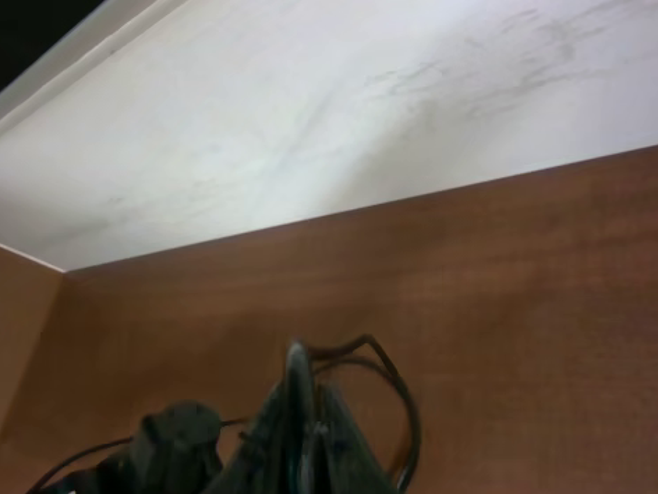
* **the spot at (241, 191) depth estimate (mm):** 673
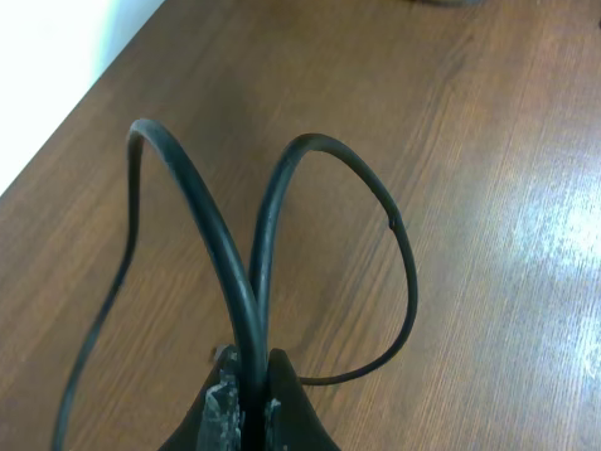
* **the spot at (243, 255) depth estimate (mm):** 404
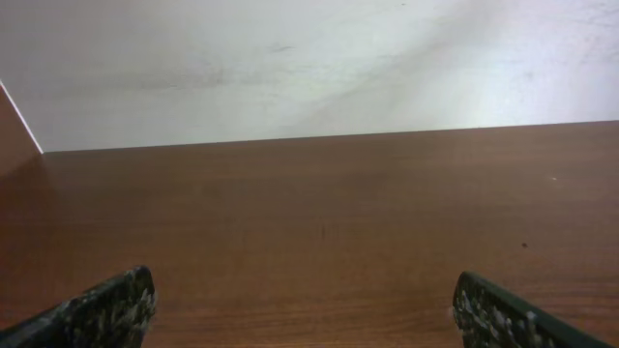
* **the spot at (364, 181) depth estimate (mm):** 474
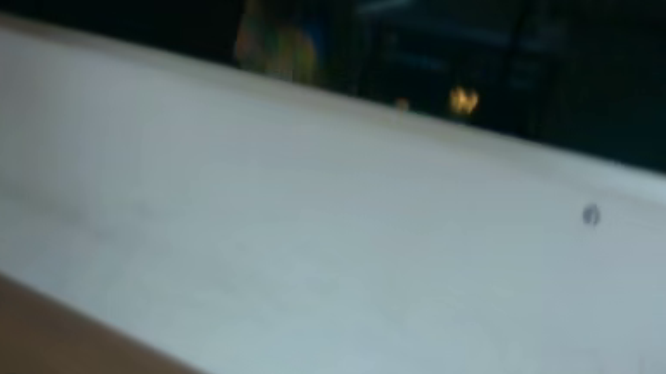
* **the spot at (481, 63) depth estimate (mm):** 702
